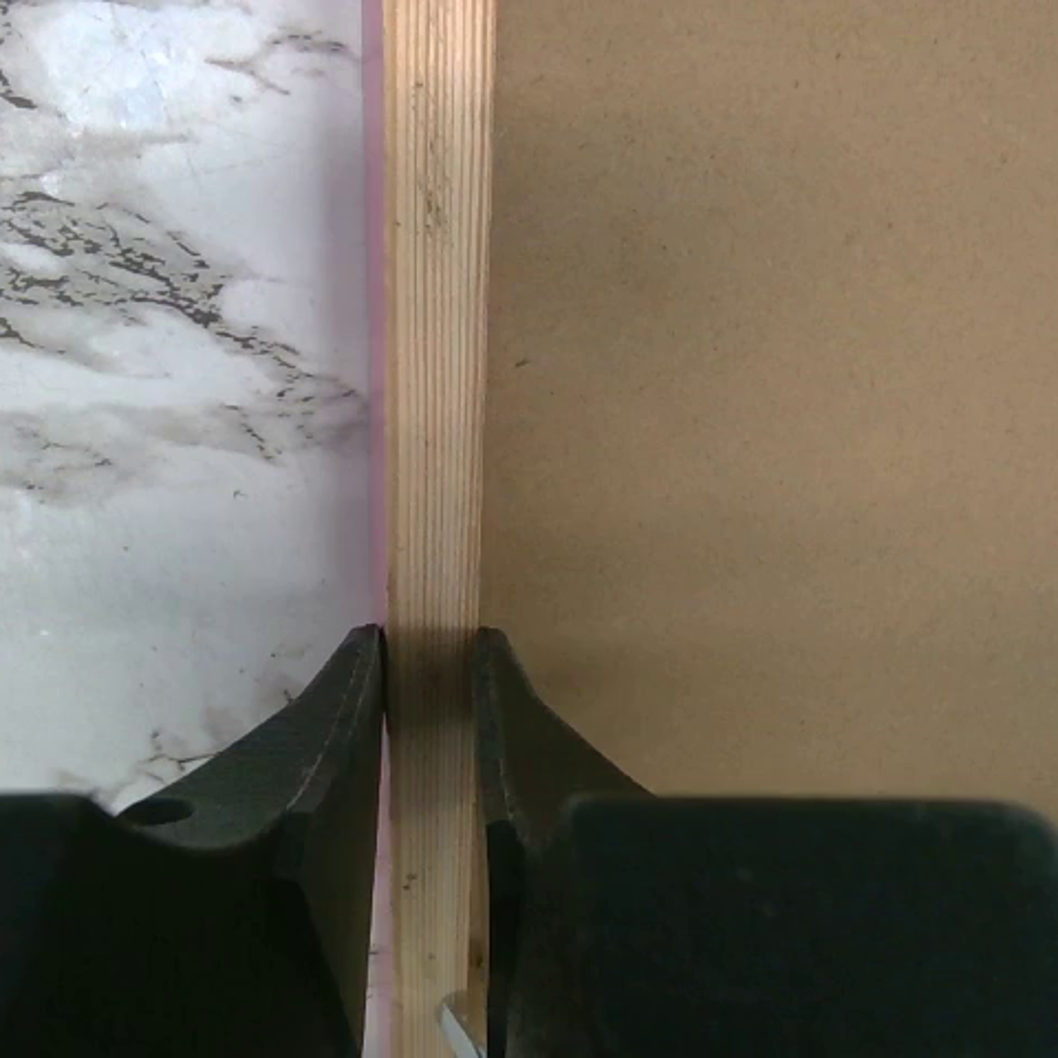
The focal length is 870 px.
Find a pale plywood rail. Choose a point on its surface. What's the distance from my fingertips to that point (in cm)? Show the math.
Where the fingertips would meet: at (431, 649), depth ≈ 14.9 cm
Pale plywood rail: at (435, 45), depth ≈ 11.9 cm
Forward = object depth − fingertip depth = 11.9 − 14.9 = -3.0 cm
Right of the fingertips ≈ 0.2 cm
Down from the fingertips ≈ -8.8 cm
Distance = √(forward² + right² + down²) = √((-3.0)² + 0.2² + (-8.8)²) = 9.3 cm
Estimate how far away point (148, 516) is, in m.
0.144
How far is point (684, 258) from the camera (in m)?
0.141
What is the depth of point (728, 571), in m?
0.162
